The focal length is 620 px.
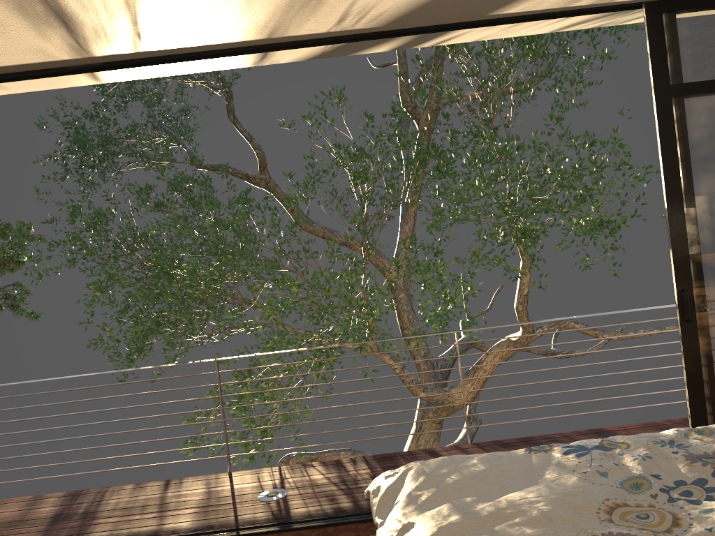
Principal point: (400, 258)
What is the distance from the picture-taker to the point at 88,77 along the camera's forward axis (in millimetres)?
3581

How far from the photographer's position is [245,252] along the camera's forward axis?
7610mm

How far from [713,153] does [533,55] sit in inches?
178

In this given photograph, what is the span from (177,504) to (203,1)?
289 cm

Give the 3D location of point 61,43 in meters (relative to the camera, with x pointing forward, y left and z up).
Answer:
(2.62, 1.44, 0.91)

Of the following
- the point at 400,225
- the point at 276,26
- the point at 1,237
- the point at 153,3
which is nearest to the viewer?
the point at 153,3

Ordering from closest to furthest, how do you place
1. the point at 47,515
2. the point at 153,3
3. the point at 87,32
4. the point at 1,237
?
the point at 153,3, the point at 87,32, the point at 47,515, the point at 1,237

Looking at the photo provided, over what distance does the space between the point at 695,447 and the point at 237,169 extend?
10.2 m

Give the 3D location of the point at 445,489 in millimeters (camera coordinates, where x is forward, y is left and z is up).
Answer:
(1980, -144, -741)

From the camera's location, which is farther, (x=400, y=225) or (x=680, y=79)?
(x=400, y=225)

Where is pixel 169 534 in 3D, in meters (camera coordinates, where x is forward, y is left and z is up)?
(3.29, 1.23, -1.47)

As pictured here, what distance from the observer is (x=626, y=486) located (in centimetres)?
188

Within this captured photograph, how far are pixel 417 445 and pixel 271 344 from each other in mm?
5453

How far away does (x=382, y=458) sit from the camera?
409 cm

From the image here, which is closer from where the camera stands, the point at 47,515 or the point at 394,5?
the point at 394,5

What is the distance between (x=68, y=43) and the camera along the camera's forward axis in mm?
2630

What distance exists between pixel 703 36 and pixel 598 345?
11376mm

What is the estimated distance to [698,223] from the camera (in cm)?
317

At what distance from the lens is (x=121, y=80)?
12.7 ft

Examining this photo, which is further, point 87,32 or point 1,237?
point 1,237

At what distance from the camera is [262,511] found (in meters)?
3.45

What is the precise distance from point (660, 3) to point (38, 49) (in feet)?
9.70

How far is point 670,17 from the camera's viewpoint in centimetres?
315
